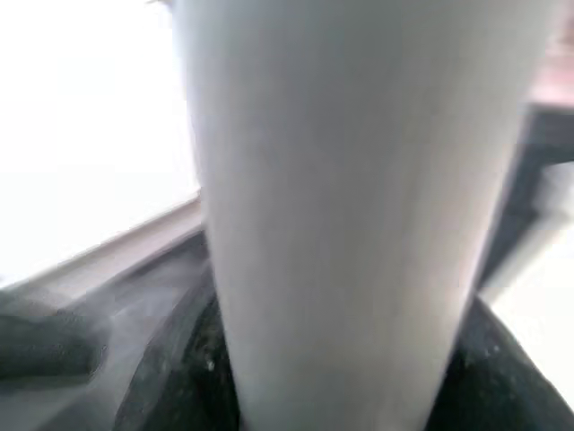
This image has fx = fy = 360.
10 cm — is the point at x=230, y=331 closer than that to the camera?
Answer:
Yes.
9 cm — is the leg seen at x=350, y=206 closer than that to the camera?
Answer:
Yes.
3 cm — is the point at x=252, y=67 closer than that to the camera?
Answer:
No.
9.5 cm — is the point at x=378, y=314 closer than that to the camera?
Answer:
Yes.
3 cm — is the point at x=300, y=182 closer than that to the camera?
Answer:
No.
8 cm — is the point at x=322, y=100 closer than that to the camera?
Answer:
Yes.
